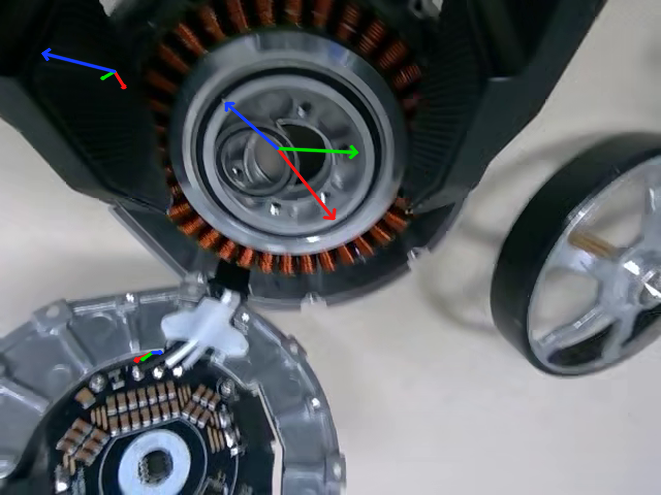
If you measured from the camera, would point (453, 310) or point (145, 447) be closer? It's point (145, 447).
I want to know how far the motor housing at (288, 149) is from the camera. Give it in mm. The depth is 103 mm.
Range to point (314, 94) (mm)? The depth is 95 mm.
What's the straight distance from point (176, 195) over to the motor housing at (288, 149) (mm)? Around 34 mm.
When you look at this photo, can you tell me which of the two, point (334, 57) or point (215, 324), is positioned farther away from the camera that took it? That would be point (215, 324).
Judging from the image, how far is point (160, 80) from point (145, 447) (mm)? It's about 87 mm.
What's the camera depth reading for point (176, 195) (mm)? Depth: 111 mm.
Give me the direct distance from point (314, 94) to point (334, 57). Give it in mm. It comes to 9 mm.
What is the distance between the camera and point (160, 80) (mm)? Approximately 92 mm.
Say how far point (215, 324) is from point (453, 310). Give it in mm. About 104 mm.
